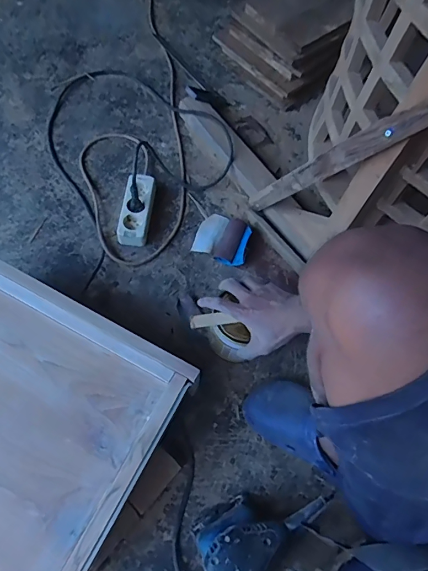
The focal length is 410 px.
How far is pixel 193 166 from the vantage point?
0.93 meters

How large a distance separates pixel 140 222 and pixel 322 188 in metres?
0.36

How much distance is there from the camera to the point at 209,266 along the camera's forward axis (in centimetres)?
83.0

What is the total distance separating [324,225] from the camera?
743mm

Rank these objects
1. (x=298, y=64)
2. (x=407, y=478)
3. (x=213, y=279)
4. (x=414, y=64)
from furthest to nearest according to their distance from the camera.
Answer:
1. (x=298, y=64)
2. (x=213, y=279)
3. (x=414, y=64)
4. (x=407, y=478)

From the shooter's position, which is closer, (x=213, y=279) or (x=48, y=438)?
(x=48, y=438)

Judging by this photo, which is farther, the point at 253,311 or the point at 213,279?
the point at 213,279

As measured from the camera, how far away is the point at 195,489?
659mm

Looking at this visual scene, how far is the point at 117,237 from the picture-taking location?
2.680ft

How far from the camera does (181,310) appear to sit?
774 millimetres

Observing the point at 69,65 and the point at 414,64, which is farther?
the point at 69,65

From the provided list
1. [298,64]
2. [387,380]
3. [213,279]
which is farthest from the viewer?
[298,64]

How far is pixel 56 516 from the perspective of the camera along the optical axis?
1.658ft

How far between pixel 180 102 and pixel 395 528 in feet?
3.00

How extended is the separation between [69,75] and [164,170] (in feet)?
1.24

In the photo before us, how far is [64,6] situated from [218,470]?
1217mm

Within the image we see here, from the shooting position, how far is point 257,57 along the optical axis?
101.7 centimetres

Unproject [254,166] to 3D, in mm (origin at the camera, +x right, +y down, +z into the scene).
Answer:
(86, -253, 889)

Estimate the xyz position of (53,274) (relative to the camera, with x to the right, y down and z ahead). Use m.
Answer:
(-0.314, -0.021, 0.802)

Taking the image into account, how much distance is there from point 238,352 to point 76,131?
646 mm

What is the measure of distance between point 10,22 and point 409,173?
3.516 feet

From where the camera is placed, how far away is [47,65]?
1.03m

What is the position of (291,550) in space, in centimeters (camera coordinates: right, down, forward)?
(11.8, 40.4, 62.0)
